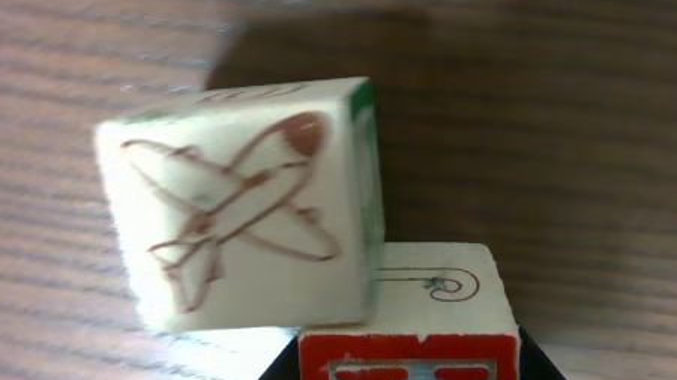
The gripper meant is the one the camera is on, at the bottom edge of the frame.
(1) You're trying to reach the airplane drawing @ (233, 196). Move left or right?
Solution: Left, that's it.
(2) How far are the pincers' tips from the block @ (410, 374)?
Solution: Close to 2.9 centimetres.
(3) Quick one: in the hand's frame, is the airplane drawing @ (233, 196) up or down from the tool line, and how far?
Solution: That's 4.5 centimetres up, gripper frame.
